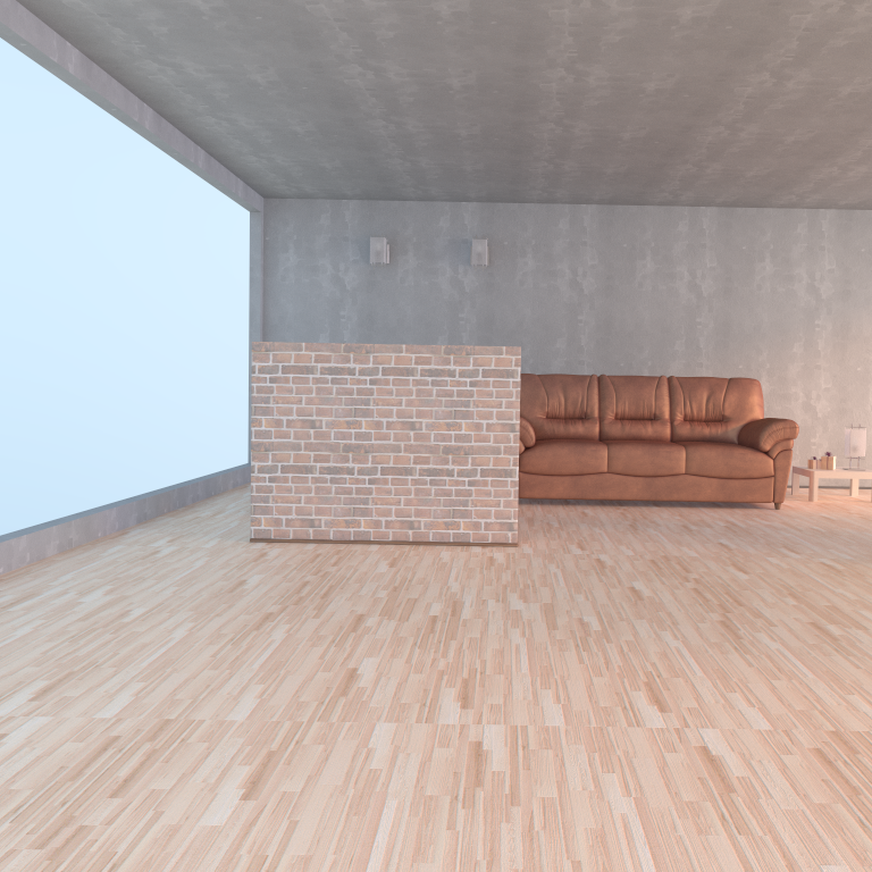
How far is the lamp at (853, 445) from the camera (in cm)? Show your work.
Opposite edges: (855, 426), (854, 468)
True size ~ 34.1 cm
Apparent size = sqrt((855 - 854)**2 + (468 - 426)**2) = 42 px
Focal length ~ 1010 px
Depth = focal length * true size / apparent size = 1010 * 34.1 / 42 = 820.0 cm
